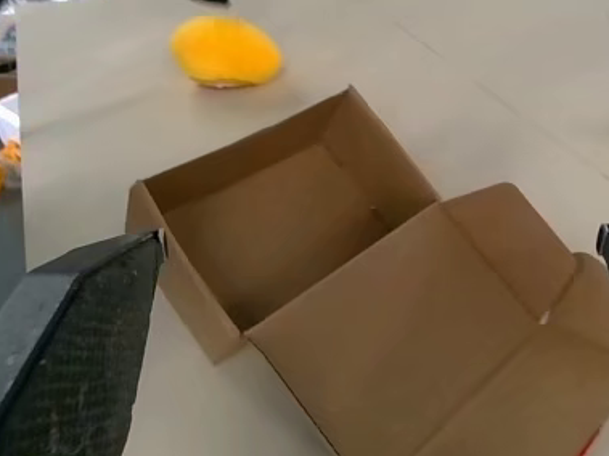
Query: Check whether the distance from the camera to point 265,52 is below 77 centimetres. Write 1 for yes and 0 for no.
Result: 1
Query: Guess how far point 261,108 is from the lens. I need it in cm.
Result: 54.4 centimetres
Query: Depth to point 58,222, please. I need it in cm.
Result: 44.2 centimetres
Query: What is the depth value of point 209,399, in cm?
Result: 31.8 centimetres
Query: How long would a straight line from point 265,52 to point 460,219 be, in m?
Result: 0.289 metres
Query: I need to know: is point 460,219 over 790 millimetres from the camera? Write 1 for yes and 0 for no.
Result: 0
